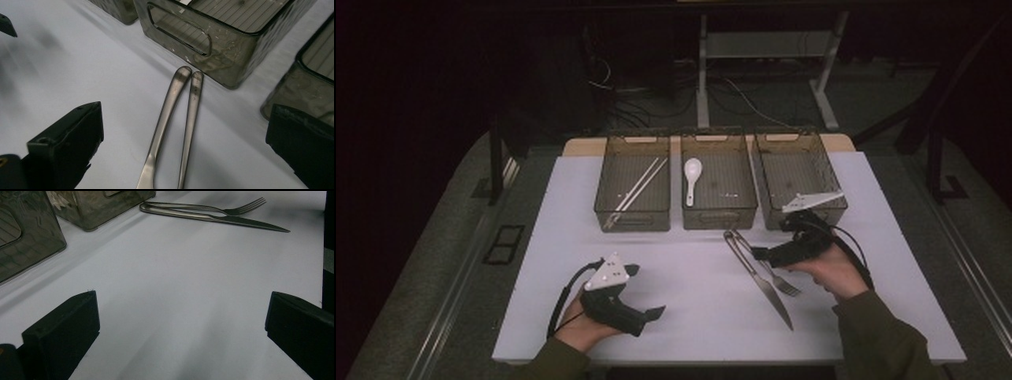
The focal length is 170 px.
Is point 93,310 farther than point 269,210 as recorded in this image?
No

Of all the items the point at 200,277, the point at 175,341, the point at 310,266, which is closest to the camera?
the point at 175,341

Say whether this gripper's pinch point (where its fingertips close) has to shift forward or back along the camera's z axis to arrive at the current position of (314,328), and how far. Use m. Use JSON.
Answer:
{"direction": "back", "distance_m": 0.050}

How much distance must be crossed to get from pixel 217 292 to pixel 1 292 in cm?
20.0

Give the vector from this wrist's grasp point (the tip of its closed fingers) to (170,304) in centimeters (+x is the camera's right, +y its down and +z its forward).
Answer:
(-0.6, 1.1, 4.7)

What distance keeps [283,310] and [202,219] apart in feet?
0.71

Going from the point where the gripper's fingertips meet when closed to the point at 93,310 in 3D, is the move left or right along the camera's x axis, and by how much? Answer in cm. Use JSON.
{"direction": "left", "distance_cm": 4.3}

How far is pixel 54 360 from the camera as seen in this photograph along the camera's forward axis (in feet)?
0.18

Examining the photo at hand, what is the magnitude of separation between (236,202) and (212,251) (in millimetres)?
165

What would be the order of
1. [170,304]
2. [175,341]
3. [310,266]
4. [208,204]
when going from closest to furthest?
[175,341]
[170,304]
[310,266]
[208,204]

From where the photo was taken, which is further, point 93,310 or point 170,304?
point 170,304

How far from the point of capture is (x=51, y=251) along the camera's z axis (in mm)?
181

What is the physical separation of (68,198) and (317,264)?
0.32 m

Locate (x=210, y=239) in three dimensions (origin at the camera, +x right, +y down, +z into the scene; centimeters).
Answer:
(6.0, -6.3, 23.4)

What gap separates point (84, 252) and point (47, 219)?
1.77 inches

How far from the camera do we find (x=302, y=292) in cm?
18.7

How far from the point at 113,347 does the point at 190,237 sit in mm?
169

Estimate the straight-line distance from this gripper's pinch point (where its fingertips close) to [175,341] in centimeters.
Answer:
4.6

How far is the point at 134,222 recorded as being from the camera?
0.24 m

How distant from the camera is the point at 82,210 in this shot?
19.4 centimetres

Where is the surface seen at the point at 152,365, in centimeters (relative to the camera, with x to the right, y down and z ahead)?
(-1.1, 5.9, 12.6)

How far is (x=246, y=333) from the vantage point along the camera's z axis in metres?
0.15

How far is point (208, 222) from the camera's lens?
259 mm

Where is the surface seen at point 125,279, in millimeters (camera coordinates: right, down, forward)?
(-43, -6, 174)

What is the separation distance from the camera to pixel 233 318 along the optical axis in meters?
0.16

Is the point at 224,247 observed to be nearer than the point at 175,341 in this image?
No

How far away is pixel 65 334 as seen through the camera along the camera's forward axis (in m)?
0.06
